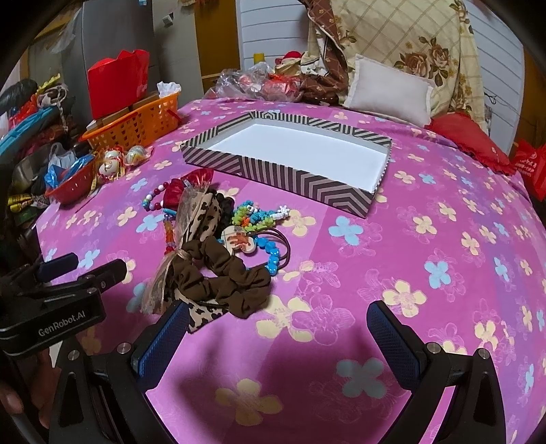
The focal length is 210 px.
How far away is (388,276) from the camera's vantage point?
0.585 ft

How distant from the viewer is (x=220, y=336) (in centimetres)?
15.0

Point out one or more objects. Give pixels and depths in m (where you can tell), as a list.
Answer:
- dark hair tie [289,249]
- brown scrunchie [225,277]: 0.162 m

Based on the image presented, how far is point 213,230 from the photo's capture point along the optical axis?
19.2 centimetres

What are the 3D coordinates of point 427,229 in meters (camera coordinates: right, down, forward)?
(0.194, -0.017, 0.216)

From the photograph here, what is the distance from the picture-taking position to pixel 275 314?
16.2cm

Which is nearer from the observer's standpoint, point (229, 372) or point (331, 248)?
point (229, 372)

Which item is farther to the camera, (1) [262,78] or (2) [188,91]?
(2) [188,91]

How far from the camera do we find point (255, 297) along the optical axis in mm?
155

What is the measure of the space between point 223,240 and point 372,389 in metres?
0.183

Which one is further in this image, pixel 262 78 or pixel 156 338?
pixel 262 78

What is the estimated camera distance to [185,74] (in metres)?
1.094

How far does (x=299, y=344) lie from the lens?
0.472ft

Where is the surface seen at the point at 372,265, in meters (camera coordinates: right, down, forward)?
(0.094, 0.022, 0.187)

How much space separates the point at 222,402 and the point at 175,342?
71 millimetres

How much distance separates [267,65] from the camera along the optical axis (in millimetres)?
795

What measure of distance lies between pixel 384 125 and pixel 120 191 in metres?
0.664

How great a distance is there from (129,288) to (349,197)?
0.848ft
